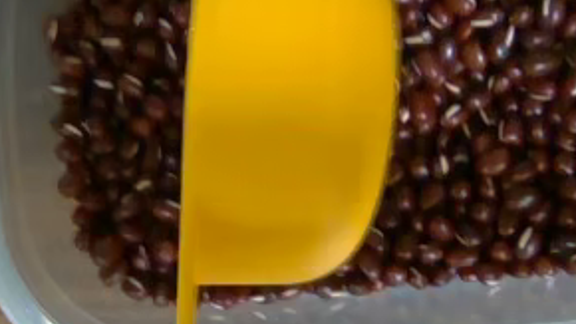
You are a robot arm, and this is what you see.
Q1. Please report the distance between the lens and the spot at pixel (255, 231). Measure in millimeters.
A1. 101

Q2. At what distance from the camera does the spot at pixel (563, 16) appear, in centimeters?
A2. 15.3

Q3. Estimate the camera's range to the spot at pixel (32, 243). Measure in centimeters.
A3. 13.8

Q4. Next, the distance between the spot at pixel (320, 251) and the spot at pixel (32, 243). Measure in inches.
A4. 2.8

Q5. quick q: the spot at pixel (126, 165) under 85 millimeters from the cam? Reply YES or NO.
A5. NO

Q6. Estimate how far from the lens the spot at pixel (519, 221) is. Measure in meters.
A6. 0.159

